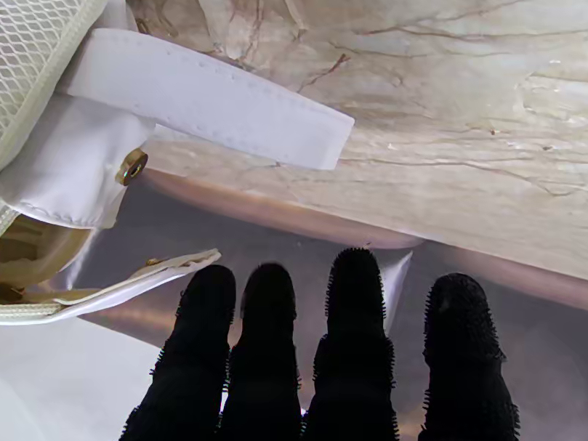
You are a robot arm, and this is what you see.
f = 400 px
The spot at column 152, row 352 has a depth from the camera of 46.0 cm.
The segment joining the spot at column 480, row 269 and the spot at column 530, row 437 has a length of 16.3 cm.
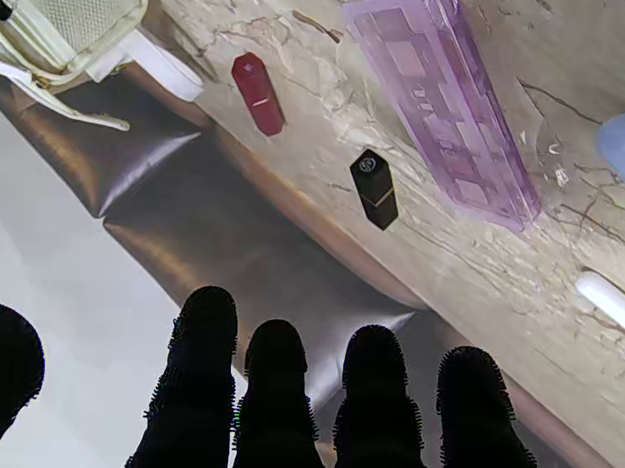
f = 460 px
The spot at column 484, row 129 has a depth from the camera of 18.1 cm.
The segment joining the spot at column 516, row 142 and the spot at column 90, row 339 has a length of 54.2 cm.
